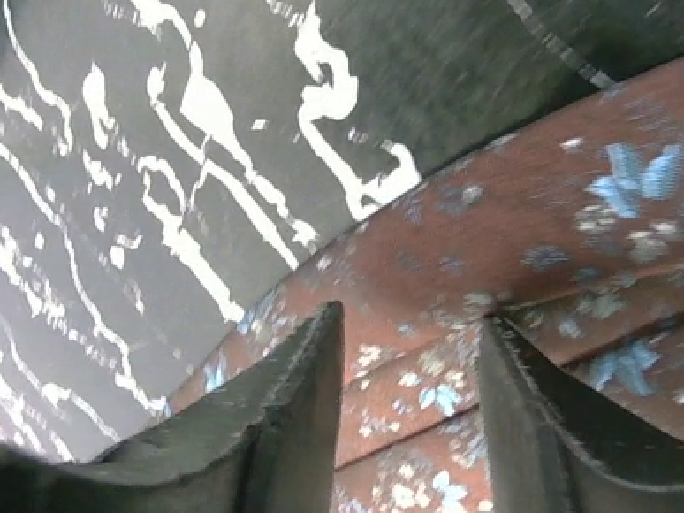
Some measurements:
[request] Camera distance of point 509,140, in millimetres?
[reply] 129 millimetres
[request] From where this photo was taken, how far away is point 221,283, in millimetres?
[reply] 210 millimetres
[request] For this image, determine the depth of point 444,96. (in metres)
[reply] 0.138 metres
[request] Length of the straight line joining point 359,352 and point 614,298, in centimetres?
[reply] 7.0 centimetres
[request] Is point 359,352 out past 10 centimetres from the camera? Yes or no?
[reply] yes
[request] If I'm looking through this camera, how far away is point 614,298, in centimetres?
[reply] 13.2 centimetres
